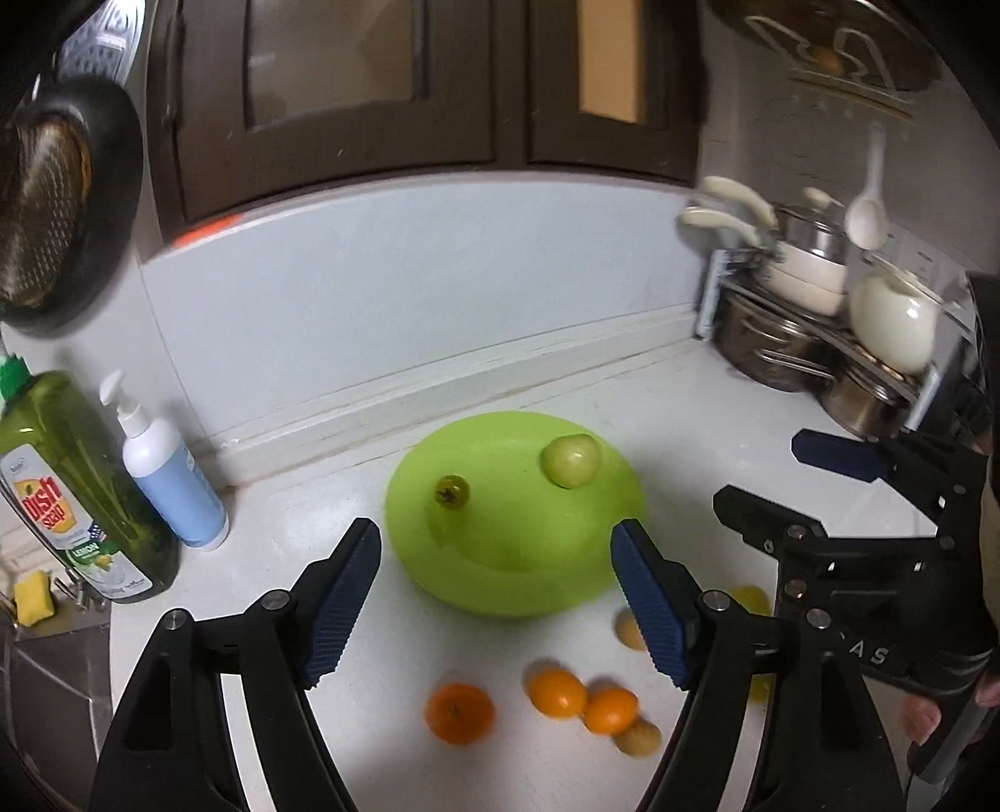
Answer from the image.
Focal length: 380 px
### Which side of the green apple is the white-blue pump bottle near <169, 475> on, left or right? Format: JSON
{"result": "left"}

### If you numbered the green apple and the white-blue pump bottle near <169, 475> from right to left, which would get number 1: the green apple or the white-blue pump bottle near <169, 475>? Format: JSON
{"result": "the green apple"}

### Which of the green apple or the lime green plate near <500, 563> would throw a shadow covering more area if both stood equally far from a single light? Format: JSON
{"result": "the lime green plate"}

